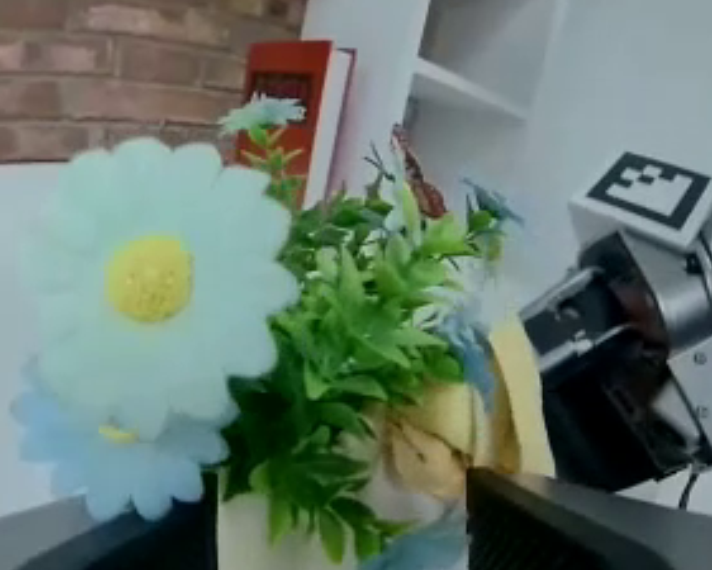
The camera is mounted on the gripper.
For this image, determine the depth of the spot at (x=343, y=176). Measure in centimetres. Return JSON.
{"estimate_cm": 45.7}
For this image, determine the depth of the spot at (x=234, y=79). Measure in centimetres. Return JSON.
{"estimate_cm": 54.6}
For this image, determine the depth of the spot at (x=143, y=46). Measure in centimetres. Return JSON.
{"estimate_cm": 44.4}
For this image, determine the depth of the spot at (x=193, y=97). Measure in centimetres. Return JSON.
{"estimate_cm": 52.2}
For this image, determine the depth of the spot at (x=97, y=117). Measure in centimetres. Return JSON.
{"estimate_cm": 45.2}
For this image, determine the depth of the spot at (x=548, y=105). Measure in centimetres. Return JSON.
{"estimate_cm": 52.8}
